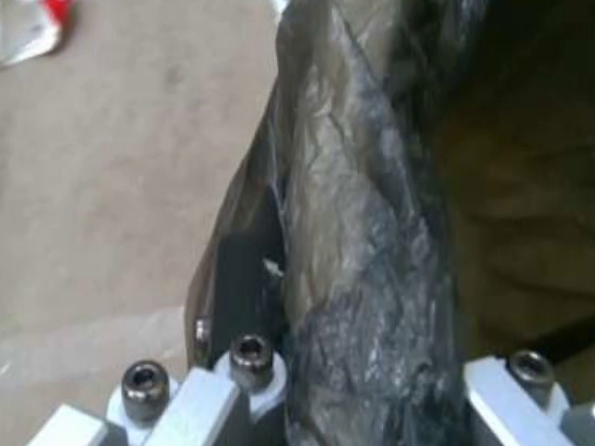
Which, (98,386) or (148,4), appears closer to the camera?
(98,386)

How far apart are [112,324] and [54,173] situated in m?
0.19

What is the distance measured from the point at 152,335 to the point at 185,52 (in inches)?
12.97

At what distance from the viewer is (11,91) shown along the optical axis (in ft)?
2.22

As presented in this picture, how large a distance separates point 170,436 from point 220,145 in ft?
1.85

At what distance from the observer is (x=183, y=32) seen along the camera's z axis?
2.405 ft

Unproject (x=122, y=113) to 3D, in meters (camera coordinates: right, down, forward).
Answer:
(-0.228, -0.107, 0.654)

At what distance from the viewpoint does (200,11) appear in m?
0.75

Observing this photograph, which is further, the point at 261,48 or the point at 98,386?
the point at 261,48

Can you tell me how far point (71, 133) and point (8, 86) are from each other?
0.14 m

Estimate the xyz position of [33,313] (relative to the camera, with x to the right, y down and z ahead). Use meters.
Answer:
(-0.276, 0.072, 0.513)

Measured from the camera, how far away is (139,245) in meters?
0.56

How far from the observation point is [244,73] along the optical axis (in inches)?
27.11

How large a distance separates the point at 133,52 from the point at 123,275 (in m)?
0.28

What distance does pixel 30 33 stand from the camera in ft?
2.38

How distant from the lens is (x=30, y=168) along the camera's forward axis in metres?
0.61

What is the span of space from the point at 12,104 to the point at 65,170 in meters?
0.14

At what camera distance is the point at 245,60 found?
70.0 centimetres

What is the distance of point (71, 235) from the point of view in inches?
22.12

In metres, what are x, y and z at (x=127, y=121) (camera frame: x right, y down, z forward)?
(-0.219, -0.098, 0.647)
